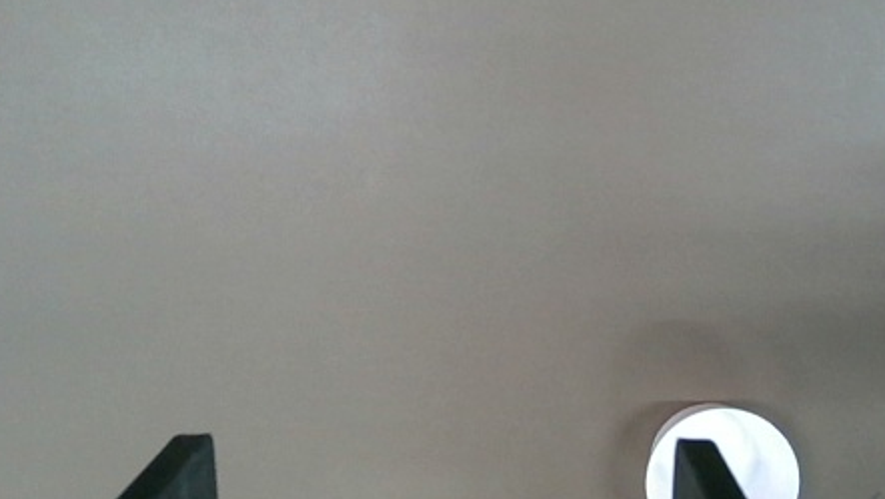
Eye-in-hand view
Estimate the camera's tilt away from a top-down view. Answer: about 10 deg
